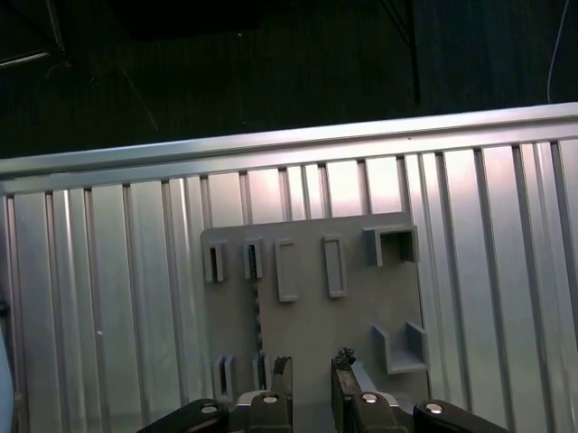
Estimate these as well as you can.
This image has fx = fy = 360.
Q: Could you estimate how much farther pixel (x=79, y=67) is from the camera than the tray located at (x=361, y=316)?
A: Approximately 0.845 m
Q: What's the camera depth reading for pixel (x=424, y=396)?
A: Approximately 0.349 m
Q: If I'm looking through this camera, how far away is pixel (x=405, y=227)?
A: Approximately 0.315 m
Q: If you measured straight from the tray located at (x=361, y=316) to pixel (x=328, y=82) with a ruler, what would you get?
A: Approximately 1.022 m
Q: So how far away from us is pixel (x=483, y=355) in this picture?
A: Approximately 0.355 m
